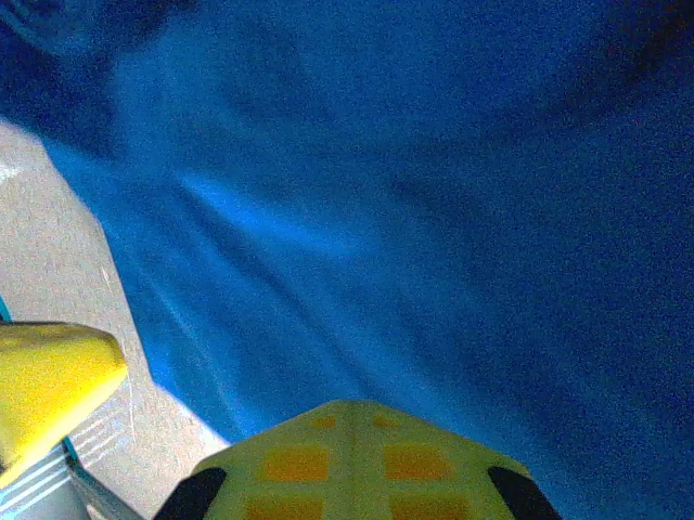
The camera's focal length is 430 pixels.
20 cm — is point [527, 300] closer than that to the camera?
Yes

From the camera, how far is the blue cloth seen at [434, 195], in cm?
11.1 cm

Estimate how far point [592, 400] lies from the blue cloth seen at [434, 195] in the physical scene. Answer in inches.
2.6 in

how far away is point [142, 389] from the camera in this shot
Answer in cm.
31.5 cm

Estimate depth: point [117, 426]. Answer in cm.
39.4 cm

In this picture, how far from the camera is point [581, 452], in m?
0.111 m

